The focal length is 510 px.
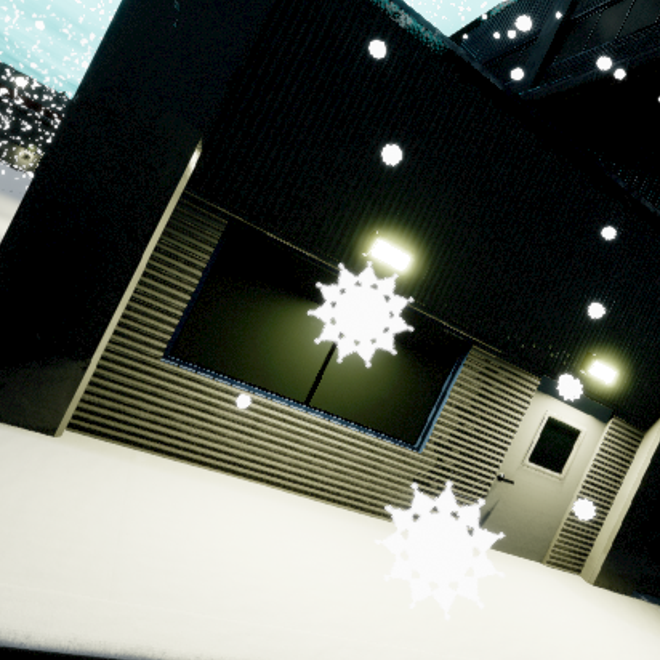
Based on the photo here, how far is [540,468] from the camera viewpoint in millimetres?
6706

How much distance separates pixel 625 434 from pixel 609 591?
2295 mm

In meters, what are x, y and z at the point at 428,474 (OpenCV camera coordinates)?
(1.22, 1.75, 6.15)

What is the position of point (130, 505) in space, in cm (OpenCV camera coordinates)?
(-148, 133, 415)

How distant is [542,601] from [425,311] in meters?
3.60

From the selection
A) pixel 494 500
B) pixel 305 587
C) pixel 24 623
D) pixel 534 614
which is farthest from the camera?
pixel 494 500

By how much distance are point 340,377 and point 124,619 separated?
125 inches

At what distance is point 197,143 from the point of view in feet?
14.9

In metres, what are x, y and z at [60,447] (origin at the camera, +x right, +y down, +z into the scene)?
(-2.19, 0.97, 4.56)

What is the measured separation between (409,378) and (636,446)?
393 centimetres

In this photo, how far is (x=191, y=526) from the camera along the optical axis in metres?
4.20

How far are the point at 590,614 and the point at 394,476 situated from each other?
2.94 meters

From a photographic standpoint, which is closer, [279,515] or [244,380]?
[279,515]

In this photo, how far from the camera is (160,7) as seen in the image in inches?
168

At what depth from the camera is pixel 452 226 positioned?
560 centimetres

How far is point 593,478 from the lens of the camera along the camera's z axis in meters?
6.99

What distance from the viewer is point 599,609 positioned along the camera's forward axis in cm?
628

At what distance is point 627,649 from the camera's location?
5.45 metres

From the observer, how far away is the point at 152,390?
5.06 metres

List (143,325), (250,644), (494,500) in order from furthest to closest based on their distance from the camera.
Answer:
(494,500)
(143,325)
(250,644)

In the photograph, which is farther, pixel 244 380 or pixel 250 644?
pixel 244 380

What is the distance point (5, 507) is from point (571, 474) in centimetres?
645

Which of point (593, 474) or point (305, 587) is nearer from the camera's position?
point (305, 587)
